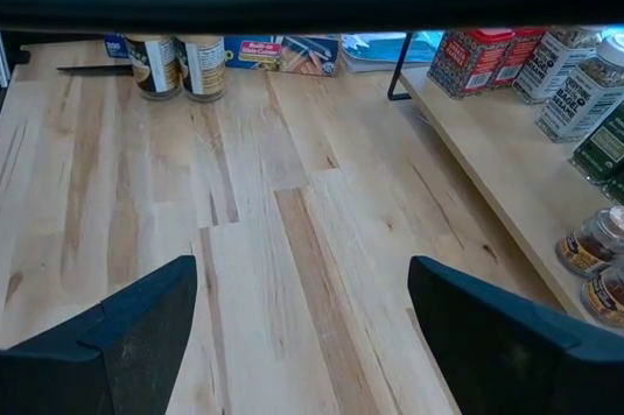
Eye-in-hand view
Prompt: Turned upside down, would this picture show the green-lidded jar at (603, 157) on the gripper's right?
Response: no

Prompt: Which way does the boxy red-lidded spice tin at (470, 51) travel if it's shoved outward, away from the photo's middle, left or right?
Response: right

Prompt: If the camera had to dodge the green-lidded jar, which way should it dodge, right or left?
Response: left

